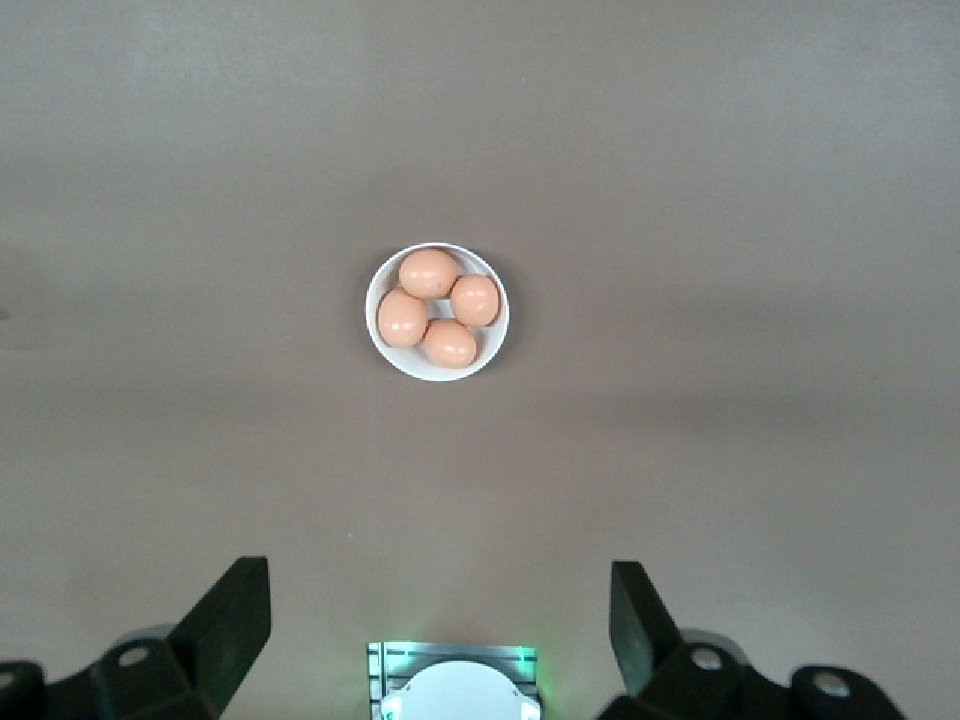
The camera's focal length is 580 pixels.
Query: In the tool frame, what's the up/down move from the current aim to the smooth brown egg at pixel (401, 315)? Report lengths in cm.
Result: It's 6.1 cm up.
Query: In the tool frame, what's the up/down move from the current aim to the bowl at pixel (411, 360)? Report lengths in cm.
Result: It's 2.1 cm up.
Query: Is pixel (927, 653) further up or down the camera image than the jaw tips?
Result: Pixel (927, 653) is further down in the camera image.
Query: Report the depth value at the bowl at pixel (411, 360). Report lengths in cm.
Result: Approximately 50.8 cm.
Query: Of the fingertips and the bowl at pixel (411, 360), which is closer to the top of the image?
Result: The bowl at pixel (411, 360) is nearer the top of the image than the fingertips.
